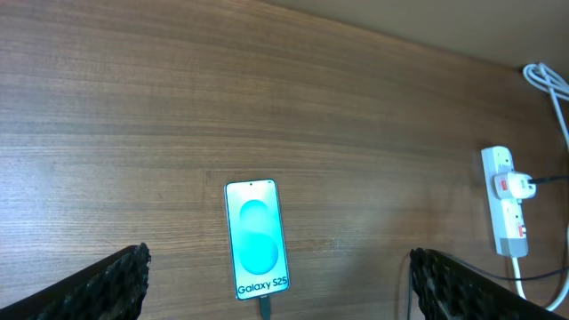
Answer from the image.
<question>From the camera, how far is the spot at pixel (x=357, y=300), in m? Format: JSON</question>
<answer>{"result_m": 0.408}</answer>
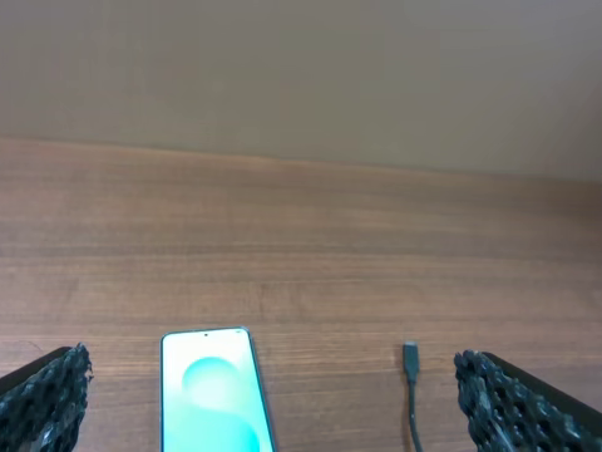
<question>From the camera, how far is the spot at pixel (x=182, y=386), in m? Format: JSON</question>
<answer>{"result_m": 0.276}</answer>
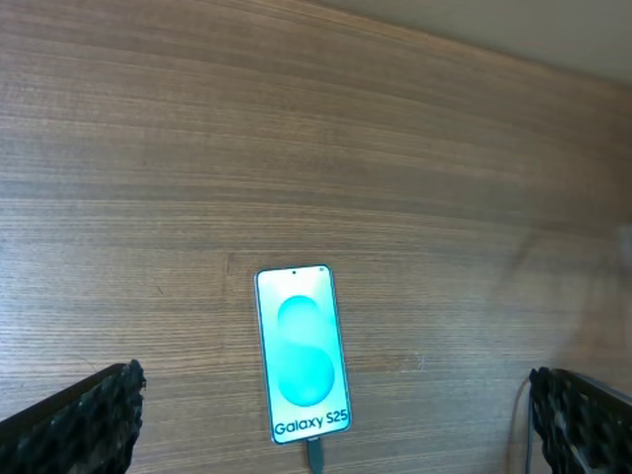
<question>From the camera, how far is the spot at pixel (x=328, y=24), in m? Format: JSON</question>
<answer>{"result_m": 0.462}</answer>
